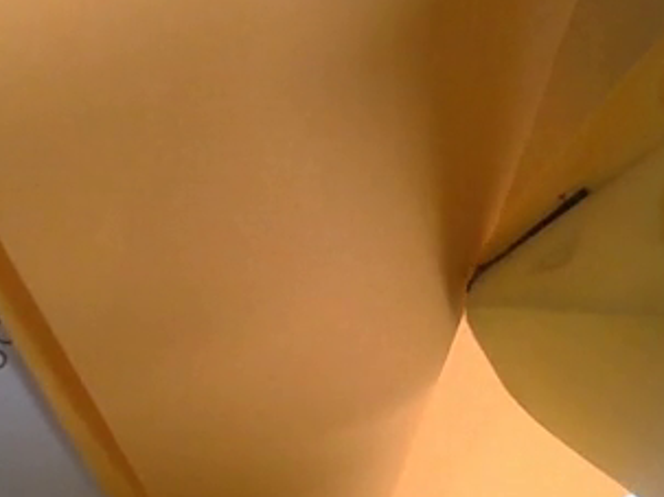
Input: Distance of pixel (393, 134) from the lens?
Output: 88 mm
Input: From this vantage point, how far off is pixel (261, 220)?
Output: 82 mm
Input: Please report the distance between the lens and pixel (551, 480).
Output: 106 mm
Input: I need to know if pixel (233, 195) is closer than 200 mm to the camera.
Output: Yes
